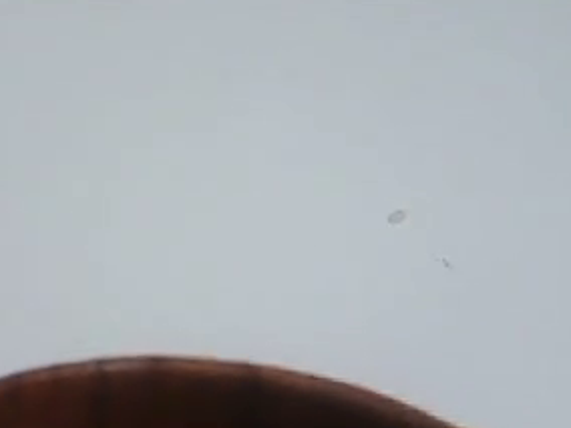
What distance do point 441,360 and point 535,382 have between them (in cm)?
2.0

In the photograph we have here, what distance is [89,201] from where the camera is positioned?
22.4cm

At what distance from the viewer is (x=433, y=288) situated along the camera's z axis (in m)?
0.230

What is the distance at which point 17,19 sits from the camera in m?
0.270

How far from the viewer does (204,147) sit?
0.248m

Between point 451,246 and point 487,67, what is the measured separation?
0.084m

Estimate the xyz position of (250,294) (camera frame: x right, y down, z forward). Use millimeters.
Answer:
(-8, 17, 214)

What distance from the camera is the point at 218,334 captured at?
0.667 feet

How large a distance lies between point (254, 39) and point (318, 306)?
102 mm

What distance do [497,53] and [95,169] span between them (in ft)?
0.460

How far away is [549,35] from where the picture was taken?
0.326 meters

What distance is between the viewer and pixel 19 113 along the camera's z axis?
9.48 inches

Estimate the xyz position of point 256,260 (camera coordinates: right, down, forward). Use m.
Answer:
(-0.007, 0.010, 0.222)

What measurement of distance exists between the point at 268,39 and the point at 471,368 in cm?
12.1

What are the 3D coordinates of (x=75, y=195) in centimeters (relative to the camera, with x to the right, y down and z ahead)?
(-4.8, -0.4, 22.4)

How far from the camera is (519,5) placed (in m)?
0.338

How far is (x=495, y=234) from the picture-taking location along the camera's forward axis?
0.818ft

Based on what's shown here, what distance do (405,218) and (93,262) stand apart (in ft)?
0.260
